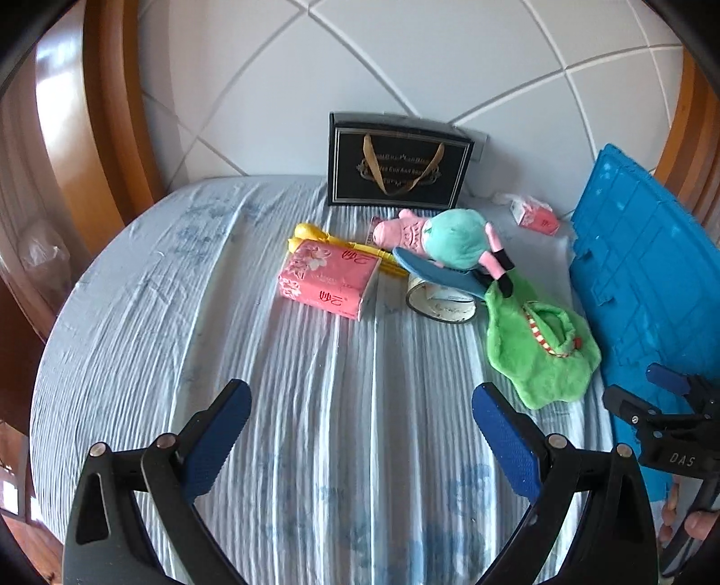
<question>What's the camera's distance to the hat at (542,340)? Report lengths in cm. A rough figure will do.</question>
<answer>~28 centimetres</answer>
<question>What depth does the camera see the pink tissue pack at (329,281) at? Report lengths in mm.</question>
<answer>~329 millimetres</answer>
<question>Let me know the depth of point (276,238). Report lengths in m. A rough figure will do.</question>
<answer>~0.45 metres</answer>
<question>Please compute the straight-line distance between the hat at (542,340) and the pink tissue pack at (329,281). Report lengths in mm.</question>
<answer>~269 millimetres</answer>
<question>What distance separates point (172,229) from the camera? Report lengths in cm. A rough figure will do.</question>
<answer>~45 centimetres</answer>
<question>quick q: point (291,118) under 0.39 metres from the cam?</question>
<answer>No</answer>
